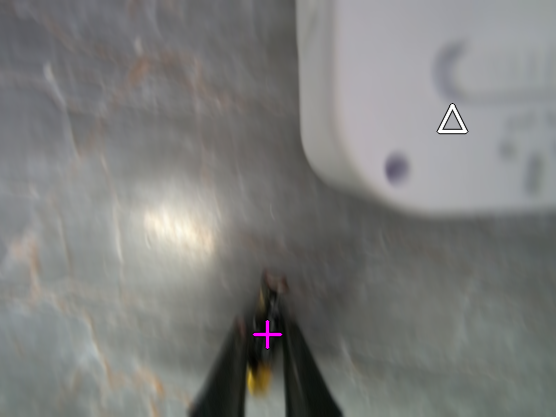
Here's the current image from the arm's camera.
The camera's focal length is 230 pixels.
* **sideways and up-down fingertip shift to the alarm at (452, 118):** Right: 0.029 m, up: 0.082 m.
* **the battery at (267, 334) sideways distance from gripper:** Right: 0.001 m.
